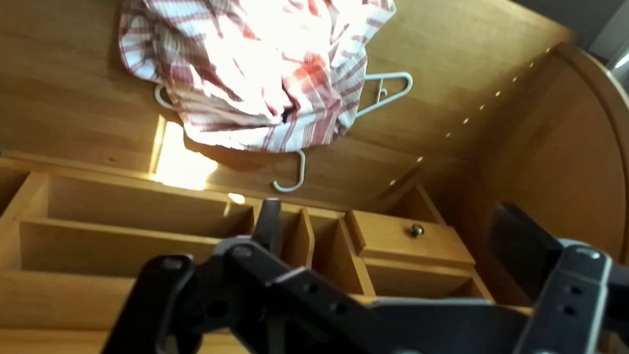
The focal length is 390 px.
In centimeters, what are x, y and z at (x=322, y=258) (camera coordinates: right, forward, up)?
(1.3, 66.1, -13.8)

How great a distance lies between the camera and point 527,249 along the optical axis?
0.440 ft

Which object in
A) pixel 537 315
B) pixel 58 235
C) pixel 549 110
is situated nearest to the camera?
pixel 537 315

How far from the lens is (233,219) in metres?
0.589

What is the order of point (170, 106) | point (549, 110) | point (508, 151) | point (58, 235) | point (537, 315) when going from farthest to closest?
1. point (508, 151)
2. point (549, 110)
3. point (170, 106)
4. point (58, 235)
5. point (537, 315)

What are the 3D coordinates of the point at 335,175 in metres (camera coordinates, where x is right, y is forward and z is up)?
(0.043, 0.815, 0.003)

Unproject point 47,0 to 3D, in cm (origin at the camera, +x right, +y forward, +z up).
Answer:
(-36.4, 52.4, 24.1)

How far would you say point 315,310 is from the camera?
8.4cm

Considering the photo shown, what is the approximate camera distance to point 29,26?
540 millimetres

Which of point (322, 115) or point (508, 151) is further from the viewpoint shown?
point (508, 151)

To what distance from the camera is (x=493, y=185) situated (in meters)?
0.779

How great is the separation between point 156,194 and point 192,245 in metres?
0.100

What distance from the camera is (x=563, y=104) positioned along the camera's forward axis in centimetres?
68.0

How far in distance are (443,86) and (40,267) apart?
26.83 inches

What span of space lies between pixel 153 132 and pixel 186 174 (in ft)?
0.345

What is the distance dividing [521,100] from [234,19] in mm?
563

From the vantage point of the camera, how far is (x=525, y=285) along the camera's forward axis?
0.442ft

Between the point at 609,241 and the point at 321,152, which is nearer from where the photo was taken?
the point at 609,241

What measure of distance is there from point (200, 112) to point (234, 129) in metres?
0.062

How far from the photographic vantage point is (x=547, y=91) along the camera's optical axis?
71.4 centimetres

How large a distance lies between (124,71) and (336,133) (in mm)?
366

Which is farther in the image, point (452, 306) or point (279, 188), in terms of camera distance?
point (279, 188)

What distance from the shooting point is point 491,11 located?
658 millimetres
